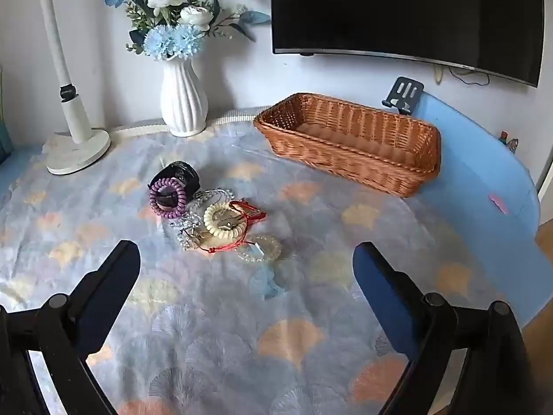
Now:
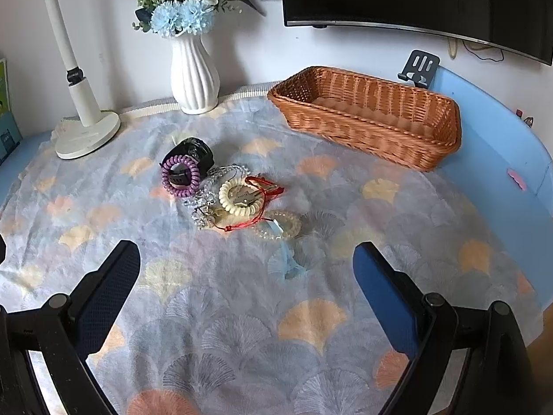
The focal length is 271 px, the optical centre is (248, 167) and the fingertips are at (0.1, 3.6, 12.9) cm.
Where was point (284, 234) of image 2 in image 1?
[265, 256]
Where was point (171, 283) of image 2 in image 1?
[157, 300]
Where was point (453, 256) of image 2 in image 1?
[431, 279]
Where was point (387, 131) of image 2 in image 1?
[367, 159]
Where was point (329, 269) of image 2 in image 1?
[308, 291]
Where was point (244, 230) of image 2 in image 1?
[227, 252]
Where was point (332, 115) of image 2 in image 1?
[315, 143]
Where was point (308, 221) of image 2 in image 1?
[288, 245]
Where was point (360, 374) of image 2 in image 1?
[337, 389]
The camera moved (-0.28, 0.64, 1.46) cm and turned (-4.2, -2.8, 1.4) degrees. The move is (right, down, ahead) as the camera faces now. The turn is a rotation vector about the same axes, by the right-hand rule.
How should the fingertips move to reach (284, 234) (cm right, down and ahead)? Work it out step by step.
Match in image 1: (265, 256)
Lens distortion: small
Without the rotation = (265, 256) rotated by (4.2, 2.8, -1.4) degrees = (280, 234)
Parallax in x = 280 - 284 = -4 px, too small to triangulate
Depth by eye: about 26.9 cm
Right of the camera: about 3.7 cm
Down from the camera: about 6.8 cm
From the fingertips = (right, down, depth) - fingertips = (3.7, 6.8, 26.9) - (0.1, 3.6, 12.9) = (3.6, 3.2, 14.0) cm
Would closing now pinch that exact spot? no
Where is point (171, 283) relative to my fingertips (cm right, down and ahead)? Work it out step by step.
Match in image 1: (157, 300)
Lens distortion: too large to triangulate
Depth by eye: about 23.8 cm
Right of the camera: about -7.5 cm
Down from the camera: about 11.3 cm
From the fingertips = (right, down, depth) - fingertips = (-7.5, 11.3, 23.8) - (0.1, 3.6, 12.9) = (-7.6, 7.7, 10.9) cm
Would closing now pinch that exact spot? no
